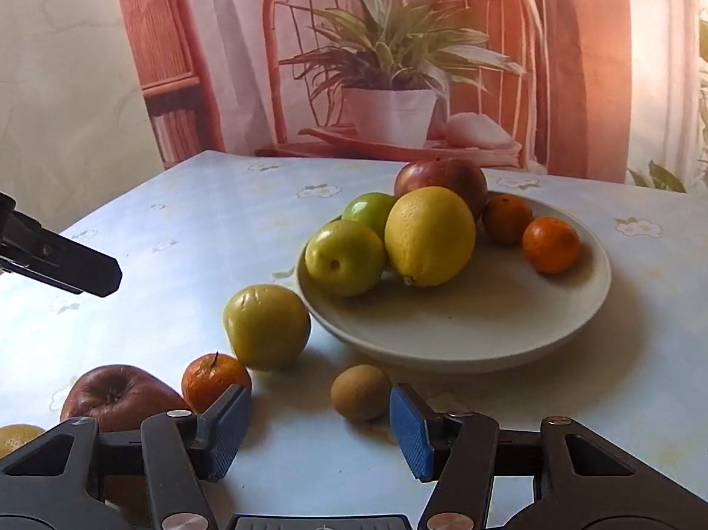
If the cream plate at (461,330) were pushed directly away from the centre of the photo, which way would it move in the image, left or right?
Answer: right
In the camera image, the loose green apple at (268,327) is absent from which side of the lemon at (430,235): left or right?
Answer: right
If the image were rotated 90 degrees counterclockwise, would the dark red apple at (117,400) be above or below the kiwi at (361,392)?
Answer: below
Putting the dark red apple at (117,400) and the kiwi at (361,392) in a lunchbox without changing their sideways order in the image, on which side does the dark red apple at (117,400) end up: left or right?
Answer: left
